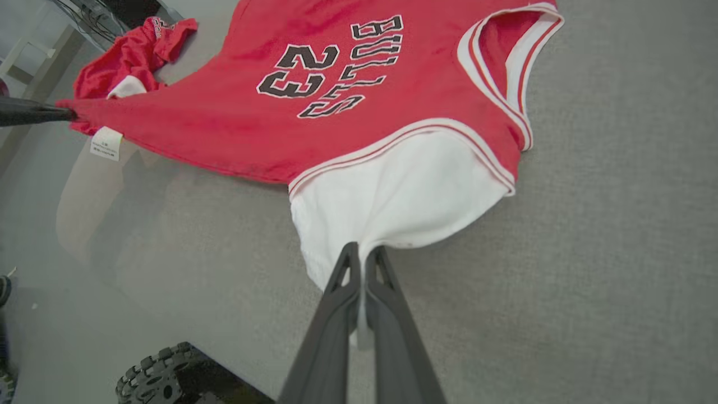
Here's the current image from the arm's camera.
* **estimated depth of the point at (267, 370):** 222 millimeters
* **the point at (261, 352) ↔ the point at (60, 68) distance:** 2804 millimeters
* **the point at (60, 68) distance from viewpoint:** 1791 millimeters
